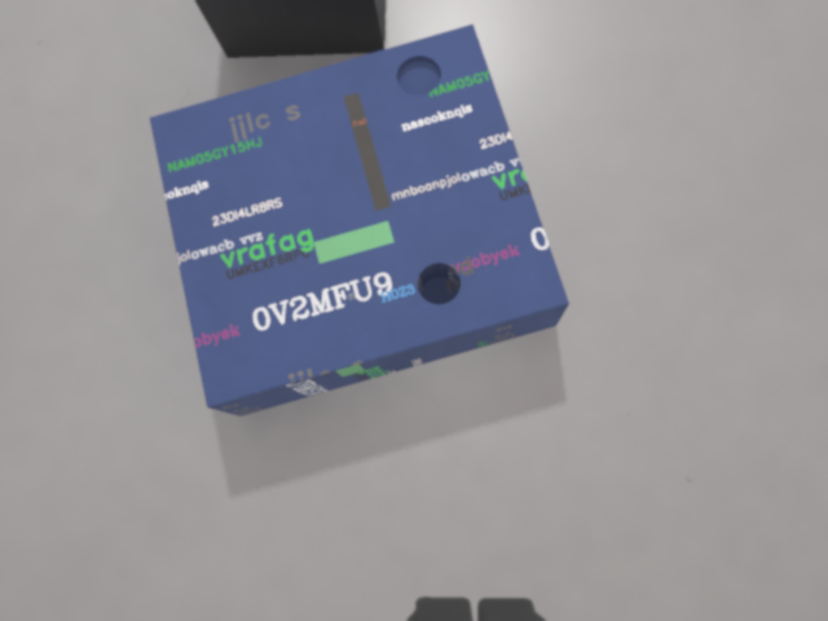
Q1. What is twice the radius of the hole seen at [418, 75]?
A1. Approximately 1.6 cm.

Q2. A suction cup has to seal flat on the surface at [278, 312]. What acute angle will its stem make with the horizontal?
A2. Approximately 90°.

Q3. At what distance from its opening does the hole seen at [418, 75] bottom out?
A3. Approximately 0.4 cm.

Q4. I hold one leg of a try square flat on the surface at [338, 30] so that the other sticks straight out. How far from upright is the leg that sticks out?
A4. Approximately 90°.

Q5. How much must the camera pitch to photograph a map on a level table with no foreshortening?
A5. Approximately 14°.

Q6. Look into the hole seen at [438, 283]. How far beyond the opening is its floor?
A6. Approximately 1.7 cm.

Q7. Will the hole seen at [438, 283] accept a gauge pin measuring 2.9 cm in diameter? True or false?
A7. False.

